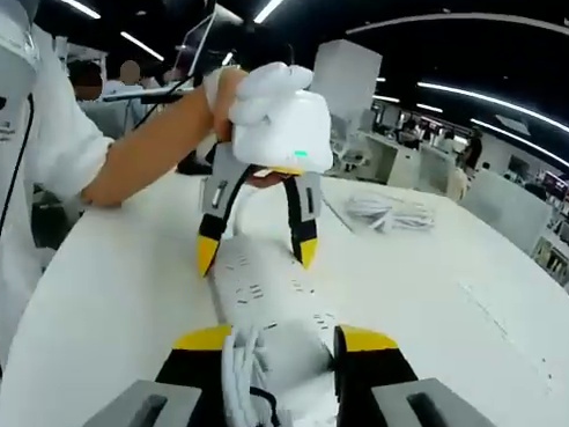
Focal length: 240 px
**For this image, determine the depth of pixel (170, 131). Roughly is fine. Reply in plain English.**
The picture puts pixel (170, 131) at a depth of 256 mm.

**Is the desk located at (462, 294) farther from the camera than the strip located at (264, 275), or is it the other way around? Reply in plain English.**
Of the two, the desk located at (462, 294) and the strip located at (264, 275), the farther is the desk.

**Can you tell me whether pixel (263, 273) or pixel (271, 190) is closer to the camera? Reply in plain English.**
Of the two, pixel (263, 273) and pixel (271, 190), the one nearest the camera is pixel (263, 273).

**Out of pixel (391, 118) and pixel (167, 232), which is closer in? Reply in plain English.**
When pixel (391, 118) and pixel (167, 232) are compared by distance to the camera, the closer is pixel (167, 232).

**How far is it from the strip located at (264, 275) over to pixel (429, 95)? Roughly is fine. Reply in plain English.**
The 3D distance between the strip located at (264, 275) and pixel (429, 95) comes to 5713 mm.

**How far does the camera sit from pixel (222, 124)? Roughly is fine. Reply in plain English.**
In camera coordinates, pixel (222, 124) has a depth of 212 mm.

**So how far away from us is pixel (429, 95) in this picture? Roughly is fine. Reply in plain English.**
The camera's distance to pixel (429, 95) comes out to 4174 mm.

